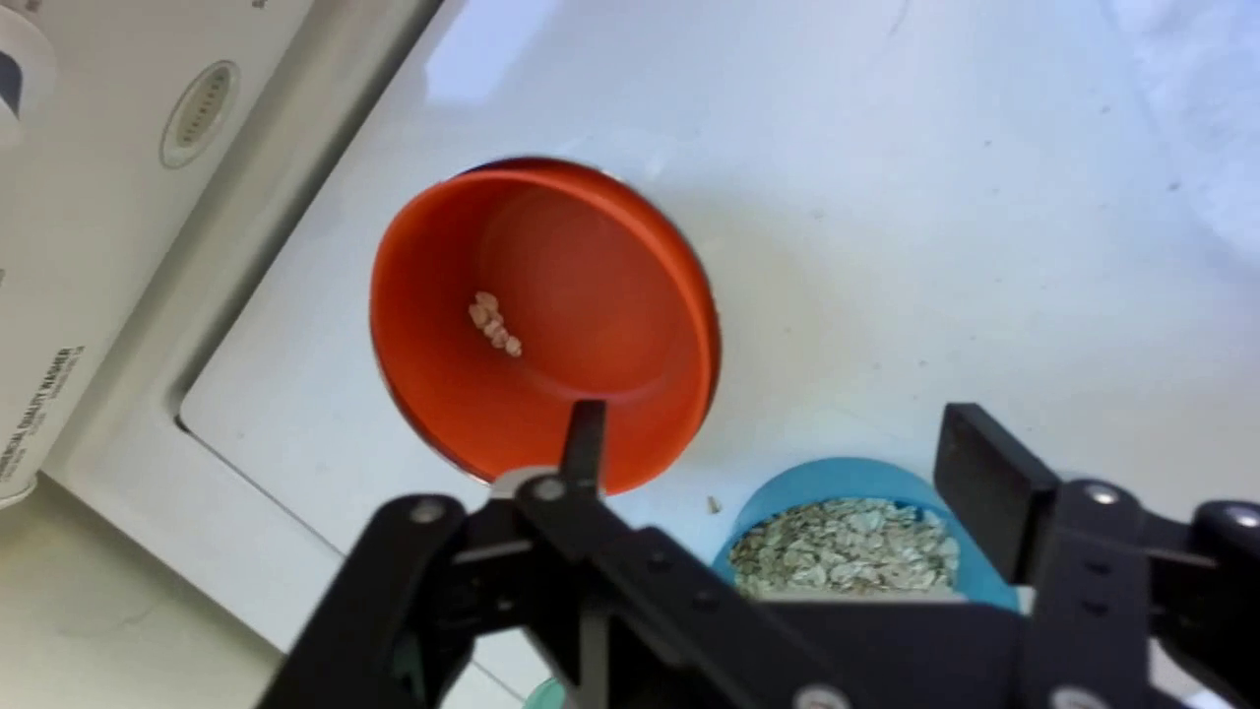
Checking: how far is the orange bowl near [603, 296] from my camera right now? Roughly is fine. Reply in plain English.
That's 0.29 metres.
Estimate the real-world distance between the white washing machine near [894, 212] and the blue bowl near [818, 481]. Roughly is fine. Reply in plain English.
They're about 0.11 metres apart.
